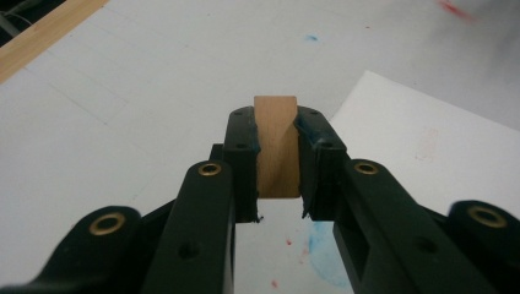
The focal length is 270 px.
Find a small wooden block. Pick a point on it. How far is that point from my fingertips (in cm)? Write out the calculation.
Where the fingertips would meet: pixel (271, 135), depth: about 10.8 cm
Small wooden block: pixel (277, 147), depth: about 10.1 cm
Forward = object depth - fingertip depth = 10.1 - 10.8 = -0.7 cm
Right of the fingertips: about 0.2 cm
Down from the fingertips: about 0.5 cm
Total distance = sqrt(forward^2 + right^2 + down^2) = sqrt((-0.7)^2 + 0.2^2 + 0.5^2) = 0.9 cm
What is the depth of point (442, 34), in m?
0.264
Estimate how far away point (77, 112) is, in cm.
27.0
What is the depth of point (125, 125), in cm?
25.6
